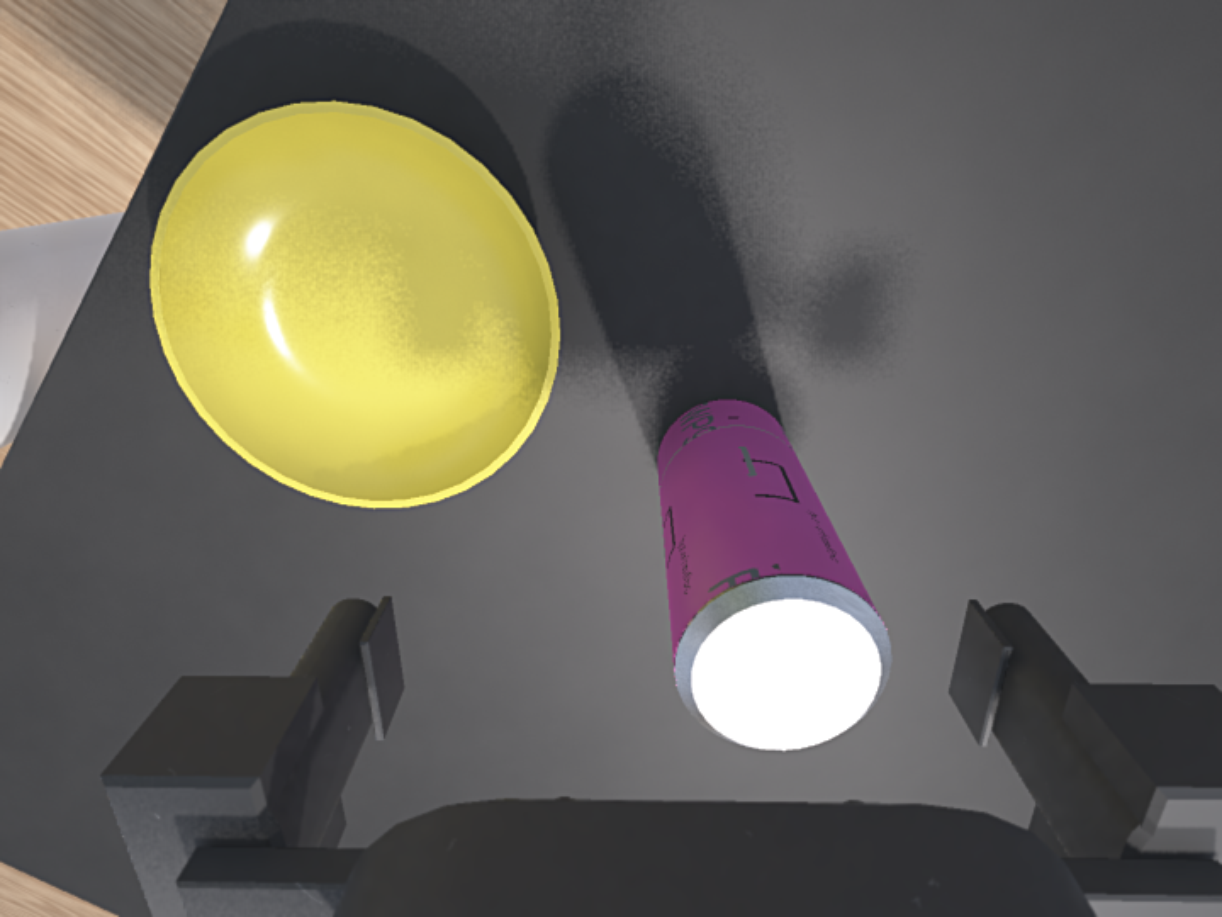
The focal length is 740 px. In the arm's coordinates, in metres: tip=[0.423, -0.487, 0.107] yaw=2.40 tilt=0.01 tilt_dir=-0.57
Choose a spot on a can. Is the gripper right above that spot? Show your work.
Can: at (761, 586)
Where the gripper would land: (652, 387)
Error right in the picture ~ 0.022 m
Error up in the picture ~ -0.006 m
Picture right, in the arm's axes = (cos(yaw), sin(yaw)) = (cos(2.40), sin(2.40)) = (-0.737, 0.675)
Picture up, in the arm's axes = (-sin(yaw), cos(yaw)) = (-0.675, -0.737)
Move = error right * picture right + error up * picture up = 0.022 * (-0.737, 0.675) + (-0.006) * (-0.675, -0.737) = (-0.012, 0.019) m
Target = tip + move = (0.423, -0.487) + (-0.012, 0.019) = (0.411, -0.468) m
Distance to move = sqrt((-0.012)**2 + 0.019**2) = 0.022 m
Lined up (within 0.02 m)? 0.022 >= 0.02, so no
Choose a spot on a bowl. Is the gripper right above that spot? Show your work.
Bowl: at (355, 304)
Where the gripper would land: (652, 387)
Error right in the picture ~ -0.112 m
Error up in the picture ~ 0.033 m
Picture right, in the arm's axes = (cos(yaw), sin(yaw)) = (cos(2.40), sin(2.40)) = (-0.737, 0.675)
Picture up, in the arm's axes = (-sin(yaw), cos(yaw)) = (-0.675, -0.737)
Move = error right * picture right + error up * picture up = -0.112 * (-0.737, 0.675) + 0.033 * (-0.675, -0.737) = (0.060, -0.100) m
Target = tip + move = (0.423, -0.487) + (0.060, -0.100) = (0.483, -0.587) m
Distance to move = sqrt(0.060**2 + (-0.100)**2) = 0.117 m
Lined up (within 0.02 m)? 0.117 >= 0.02, so no
